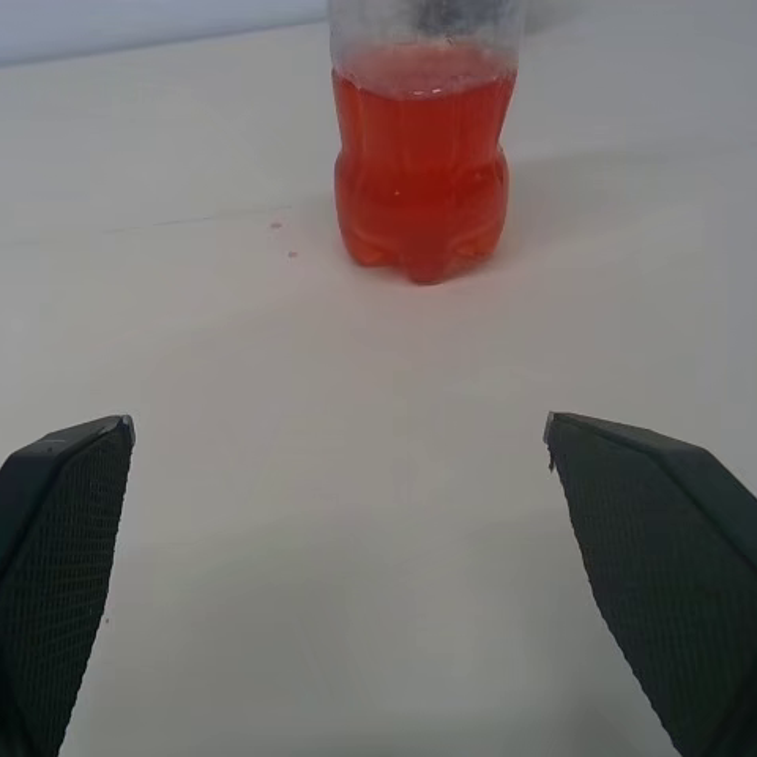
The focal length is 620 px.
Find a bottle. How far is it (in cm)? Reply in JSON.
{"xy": [423, 67], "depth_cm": 18.8}
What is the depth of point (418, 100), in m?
0.19
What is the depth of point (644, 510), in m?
0.08
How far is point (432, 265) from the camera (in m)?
0.23
